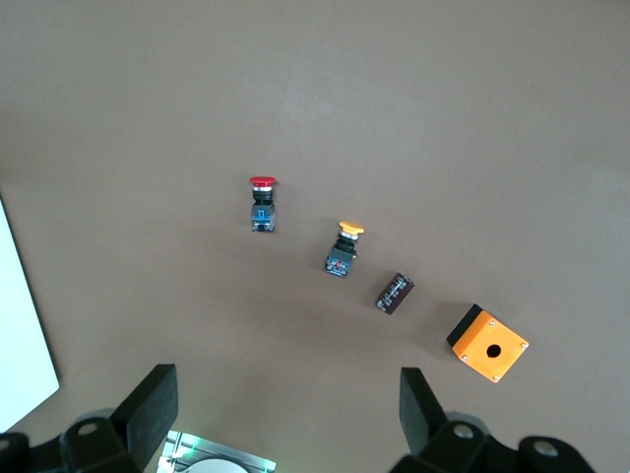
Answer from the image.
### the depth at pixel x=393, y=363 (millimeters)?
628

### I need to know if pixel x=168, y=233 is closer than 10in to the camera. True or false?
false

